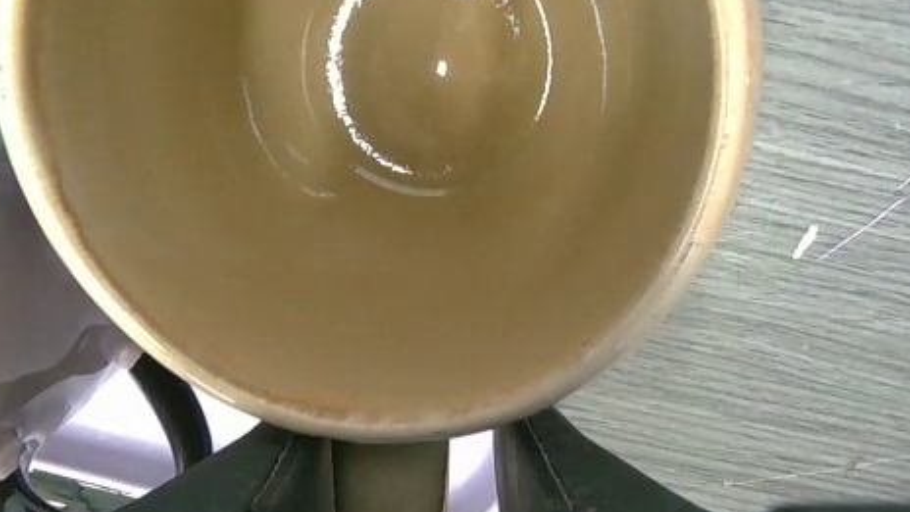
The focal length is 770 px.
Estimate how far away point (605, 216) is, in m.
0.112
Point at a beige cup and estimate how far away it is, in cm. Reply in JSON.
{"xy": [375, 102], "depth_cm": 15.0}
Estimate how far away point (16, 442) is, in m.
0.135
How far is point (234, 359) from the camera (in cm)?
10.8
